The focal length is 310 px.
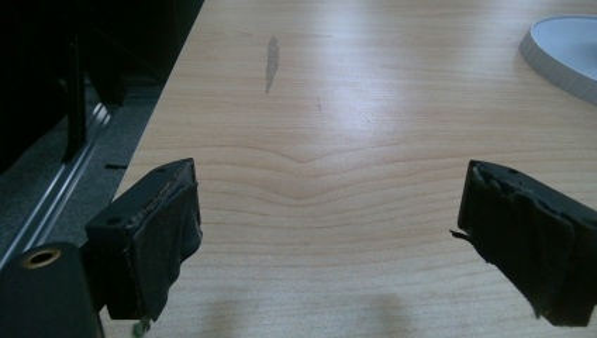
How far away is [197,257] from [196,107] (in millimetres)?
106

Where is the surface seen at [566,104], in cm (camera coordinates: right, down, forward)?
(19.4, -4.7, 22.0)

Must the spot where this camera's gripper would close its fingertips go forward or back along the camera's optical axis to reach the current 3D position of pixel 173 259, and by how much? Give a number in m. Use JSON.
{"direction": "back", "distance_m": 0.035}

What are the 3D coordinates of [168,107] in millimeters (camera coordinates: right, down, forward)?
(-83, -39, 195)

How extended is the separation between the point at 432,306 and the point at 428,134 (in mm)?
107

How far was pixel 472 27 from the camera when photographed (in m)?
0.313

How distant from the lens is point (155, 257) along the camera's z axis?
2.75 inches

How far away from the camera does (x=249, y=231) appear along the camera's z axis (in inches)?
5.35

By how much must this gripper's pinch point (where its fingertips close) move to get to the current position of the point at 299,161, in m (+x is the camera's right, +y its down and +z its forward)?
(-0.009, -0.012, 0.054)

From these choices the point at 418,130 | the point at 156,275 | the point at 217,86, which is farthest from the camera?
the point at 217,86

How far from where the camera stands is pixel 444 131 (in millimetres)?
192

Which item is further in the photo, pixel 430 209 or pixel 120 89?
pixel 120 89

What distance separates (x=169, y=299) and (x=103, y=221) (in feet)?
0.212

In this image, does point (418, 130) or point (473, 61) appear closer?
point (418, 130)

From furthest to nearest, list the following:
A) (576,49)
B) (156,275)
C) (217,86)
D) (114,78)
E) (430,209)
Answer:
(114,78) → (576,49) → (217,86) → (430,209) → (156,275)

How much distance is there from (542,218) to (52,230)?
128.8 centimetres

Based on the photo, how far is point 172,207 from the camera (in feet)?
0.253

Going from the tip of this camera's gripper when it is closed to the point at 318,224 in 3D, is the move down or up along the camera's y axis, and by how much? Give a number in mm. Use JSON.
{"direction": "down", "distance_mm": 18}

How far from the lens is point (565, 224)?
0.063 metres

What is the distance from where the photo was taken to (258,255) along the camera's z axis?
12.8cm

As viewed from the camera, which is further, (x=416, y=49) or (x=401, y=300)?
(x=416, y=49)

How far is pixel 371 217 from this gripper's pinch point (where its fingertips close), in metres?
0.042

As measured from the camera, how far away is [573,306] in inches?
2.54

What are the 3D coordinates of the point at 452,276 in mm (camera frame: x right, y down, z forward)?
(64, 44, 126)

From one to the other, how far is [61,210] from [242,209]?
1.219m

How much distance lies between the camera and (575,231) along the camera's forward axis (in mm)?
62

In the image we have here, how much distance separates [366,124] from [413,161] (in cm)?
3.8
